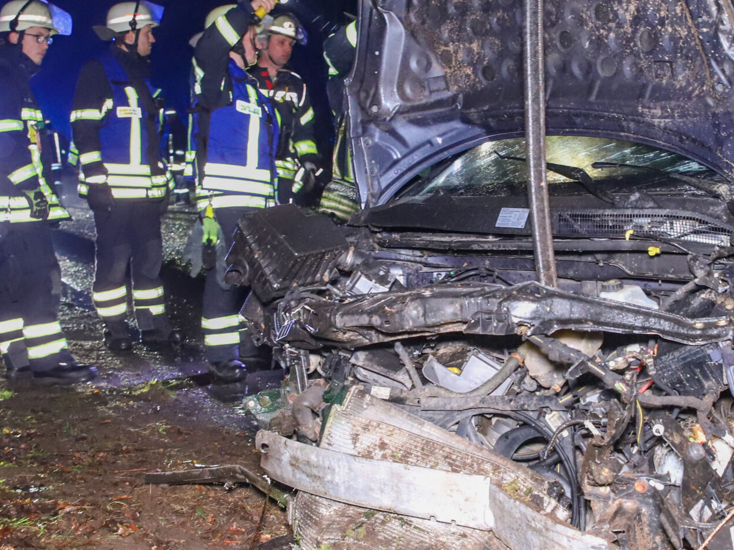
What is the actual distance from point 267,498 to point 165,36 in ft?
92.6

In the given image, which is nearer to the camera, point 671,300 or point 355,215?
point 671,300

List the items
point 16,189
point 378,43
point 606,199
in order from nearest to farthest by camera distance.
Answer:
point 606,199 → point 378,43 → point 16,189

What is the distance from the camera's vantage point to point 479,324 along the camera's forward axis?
2853 millimetres

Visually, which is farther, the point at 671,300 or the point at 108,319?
the point at 108,319

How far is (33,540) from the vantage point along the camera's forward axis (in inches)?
162

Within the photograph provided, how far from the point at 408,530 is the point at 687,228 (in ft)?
4.65

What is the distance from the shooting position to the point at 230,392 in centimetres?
608

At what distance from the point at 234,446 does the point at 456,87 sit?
7.91 feet

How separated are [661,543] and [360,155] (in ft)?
7.55

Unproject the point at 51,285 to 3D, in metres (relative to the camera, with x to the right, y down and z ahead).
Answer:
(-2.18, 0.08, 6.75)

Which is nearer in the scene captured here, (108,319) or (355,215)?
(355,215)

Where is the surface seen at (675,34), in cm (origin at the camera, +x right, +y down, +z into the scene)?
(111, -87, 320)

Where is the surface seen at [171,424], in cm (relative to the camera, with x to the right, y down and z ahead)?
(-113, 88, 557)

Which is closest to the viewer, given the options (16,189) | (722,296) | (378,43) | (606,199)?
(722,296)

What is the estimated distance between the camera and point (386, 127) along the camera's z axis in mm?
4205

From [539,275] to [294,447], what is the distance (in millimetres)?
1084

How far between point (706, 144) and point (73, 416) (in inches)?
163

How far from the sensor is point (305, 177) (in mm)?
7091

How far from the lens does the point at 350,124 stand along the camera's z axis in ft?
14.0

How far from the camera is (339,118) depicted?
733 centimetres

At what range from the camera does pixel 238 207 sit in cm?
663

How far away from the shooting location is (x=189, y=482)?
4.48 meters
